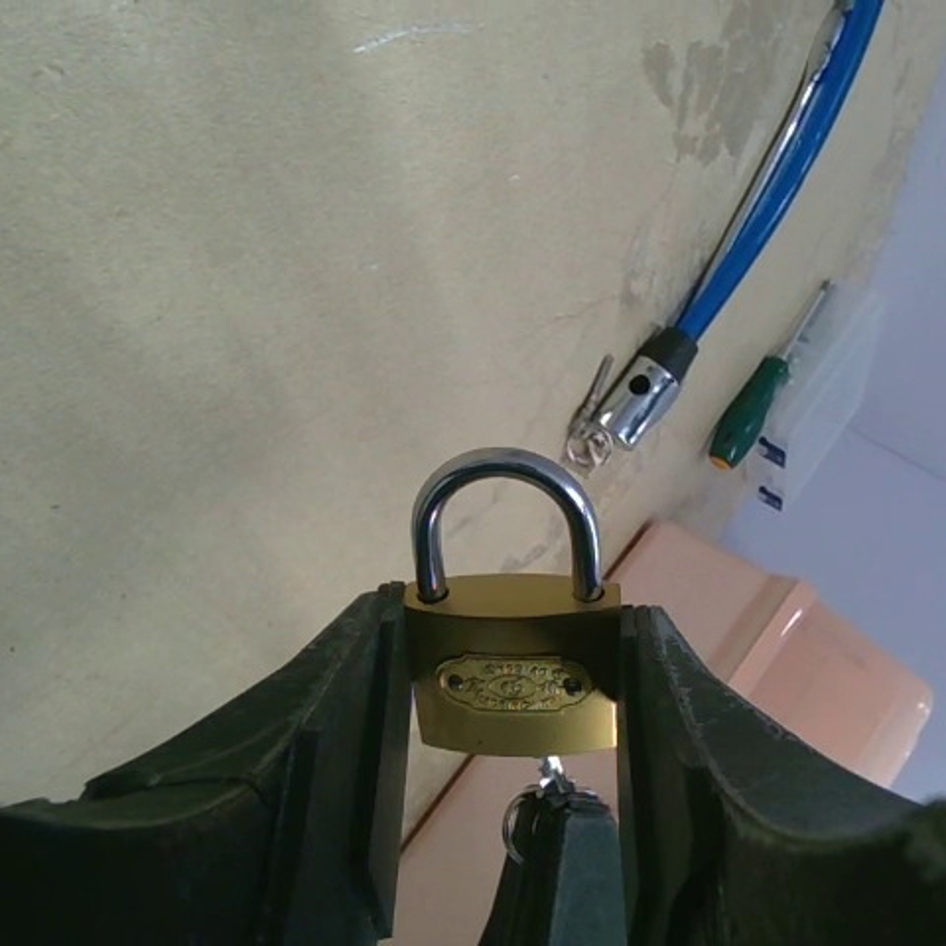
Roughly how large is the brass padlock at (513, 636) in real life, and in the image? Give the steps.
Physical span: about 4.8 cm
Edges: (513, 450), (513, 755)
Span in pixels = 755 - 450 = 305 px
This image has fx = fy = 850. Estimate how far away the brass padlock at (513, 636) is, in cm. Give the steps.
Depth = focal length * physical span / span in pixels = 850 * 4.8 / 305 = 13.4 cm
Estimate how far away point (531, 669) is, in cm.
13.2
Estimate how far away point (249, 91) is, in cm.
17.0
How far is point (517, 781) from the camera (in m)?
0.519
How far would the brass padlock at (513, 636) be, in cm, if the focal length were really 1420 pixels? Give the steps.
Depth = focal length * physical span / span in pixels = 1420 * 4.8 / 305 = 22.3 cm
